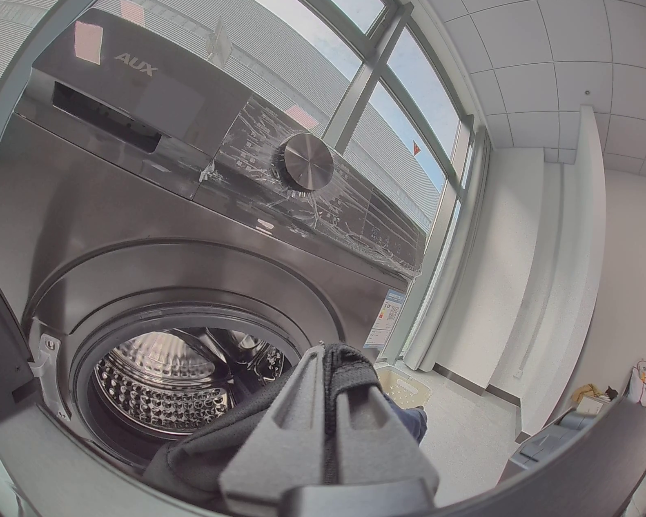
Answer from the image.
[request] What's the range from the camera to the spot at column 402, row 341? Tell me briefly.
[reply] Its depth is about 1.98 metres.
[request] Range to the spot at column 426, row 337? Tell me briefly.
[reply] Close to 1.95 metres.
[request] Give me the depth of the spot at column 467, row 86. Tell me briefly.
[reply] The spot at column 467, row 86 sits about 1.52 metres away.
